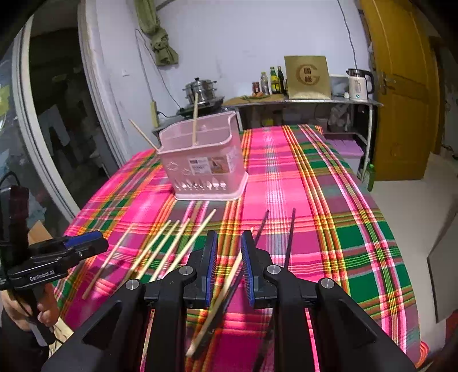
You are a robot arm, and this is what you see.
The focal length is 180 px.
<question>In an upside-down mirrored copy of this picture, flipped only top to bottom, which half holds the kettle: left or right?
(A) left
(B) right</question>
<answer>(B)</answer>
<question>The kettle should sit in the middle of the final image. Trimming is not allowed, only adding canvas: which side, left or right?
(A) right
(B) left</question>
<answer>(A)</answer>
